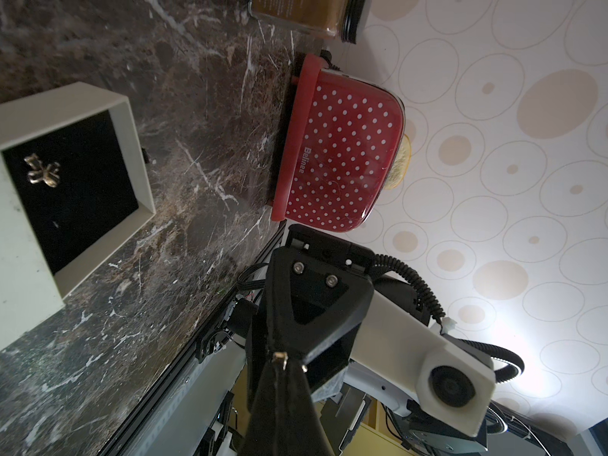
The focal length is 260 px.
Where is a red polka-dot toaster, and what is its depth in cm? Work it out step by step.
Pixel: (346, 124)
Opposite edges: (287, 136), (395, 157)
Span in pixels = sqrt((395 - 287)**2 + (157 - 136)**2) = 110 px
True span ~ 18.0 cm
Distance = focal length * true span / span in pixels = 260 * 18.0 / 110 = 42.5 cm
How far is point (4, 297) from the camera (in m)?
0.103
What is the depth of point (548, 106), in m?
0.462
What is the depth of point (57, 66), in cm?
12.4
